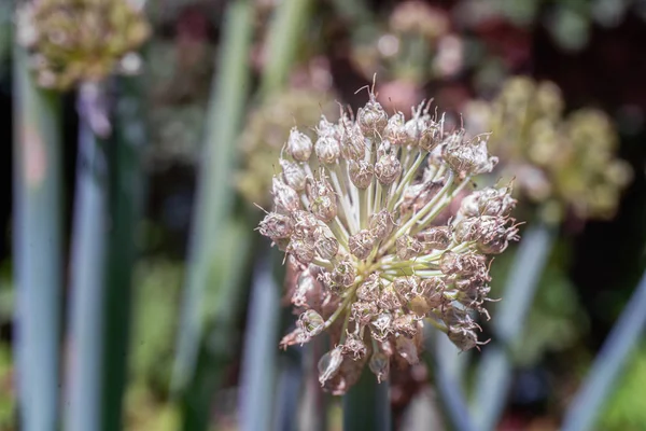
Operator: Between the dried papery petal seen at [329, 364] and the white flowering umbel seen at [384, 236], what's the distance?
Options: 0.026 m | 0.016 m | 0.043 m
Robot: 0.026 m
Operator: Camera-to-white flowering umbel seen at [384, 236] range?
Options: 0.201 m | 0.653 m | 0.112 m | 0.362 m
Robot: 0.201 m
Operator: Tell me the distance from the camera to the dried papery petal seen at [329, 364].
Options: 0.360 m | 0.198 m | 0.109 m | 0.060 m
Robot: 0.198 m
